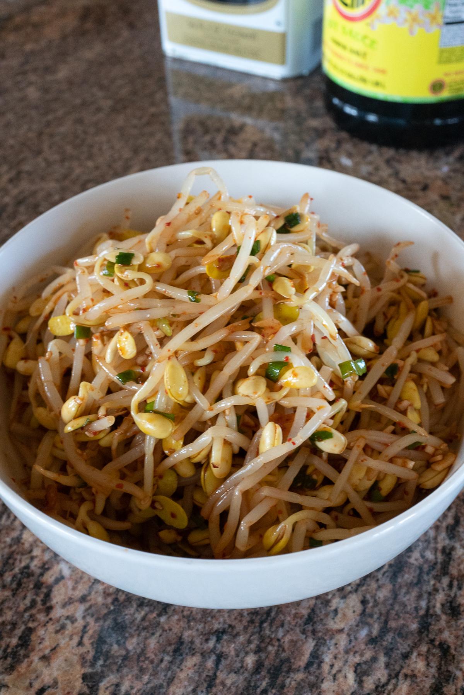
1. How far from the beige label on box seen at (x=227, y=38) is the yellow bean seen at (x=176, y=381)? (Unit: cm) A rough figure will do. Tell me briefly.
Best guess: 23 cm.
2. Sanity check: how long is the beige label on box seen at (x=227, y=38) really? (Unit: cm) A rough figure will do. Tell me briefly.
Probably 5 cm.
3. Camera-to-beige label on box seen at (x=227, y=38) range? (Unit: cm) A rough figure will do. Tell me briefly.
45 cm from the camera.
